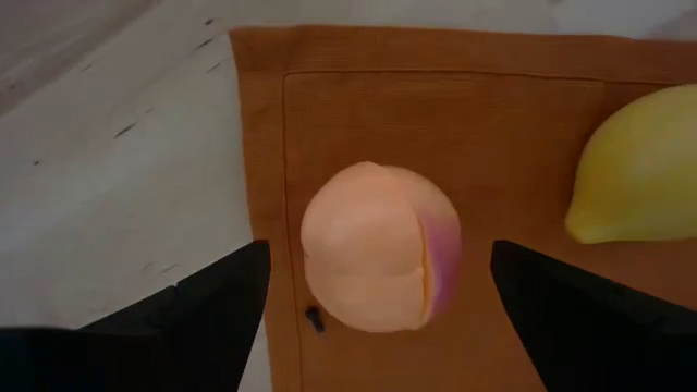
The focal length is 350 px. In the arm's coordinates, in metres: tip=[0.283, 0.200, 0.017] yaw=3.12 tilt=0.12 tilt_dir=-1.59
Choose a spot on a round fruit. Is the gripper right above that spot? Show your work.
Round fruit: pixel (379, 261)
Going straight down, the gripper lands at: (383, 261)
Error right in the picture ≈ -0.002 m
Error up in the picture ≈ 0.006 m
Picture right, in the arm's axes = (cos(yaw), sin(yaw)) = (cos(3.12), sin(3.12)) = (-1.000, 0.022)
Picture up, in the arm's axes = (-sin(yaw), cos(yaw)) = (-0.022, -1.000)
Move = error right × picture right + error up × picture up = -0.002 × (-1.000, 0.022) + 0.006 × (-0.022, -1.000) = (0.002, -0.006) m
Goal = tip + move = (0.283, 0.200) + (0.002, -0.006) = (0.285, 0.194) m
Length of the move = √(0.002² + (-0.006)²) = 0.006 m
Lined up (within 0.02 m)? 0.006 < 0.02, so yes
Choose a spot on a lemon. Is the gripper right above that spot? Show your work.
Lemon: pixel (640, 169)
Going straight down, the gripper lands at: (383, 261)
Error right in the picture ≈ 0.071 m
Error up in the picture ≈ 0.029 m
Picture right, in the arm's axes = (cos(yaw), sin(yaw)) = (cos(3.12), sin(3.12)) = (-1.000, 0.022)
Picture up, in the arm's axes = (-sin(yaw), cos(yaw)) = (-0.022, -1.000)
Move = error right × picture right + error up × picture up = 0.071 × (-1.000, 0.022) + 0.029 × (-0.022, -1.000) = (-0.072, -0.027) m
Goal = tip + move = (0.283, 0.200) + (-0.072, -0.027) = (0.211, 0.173) m
Length of the move = √((-0.072)² + (-0.027)²) = 0.077 m
Lined up (within 0.02 m)? 0.077 ≥ 0.02, so no
